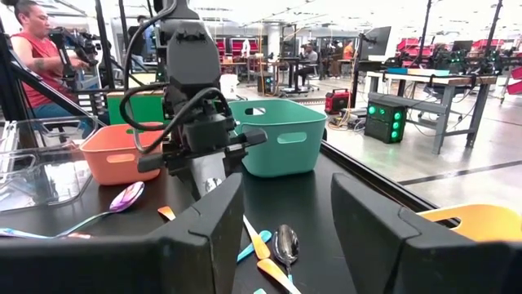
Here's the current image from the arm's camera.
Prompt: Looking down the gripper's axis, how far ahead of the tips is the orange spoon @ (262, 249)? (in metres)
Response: about 0.173 m

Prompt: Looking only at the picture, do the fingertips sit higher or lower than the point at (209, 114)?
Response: lower

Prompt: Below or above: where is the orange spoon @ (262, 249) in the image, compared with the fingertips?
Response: below

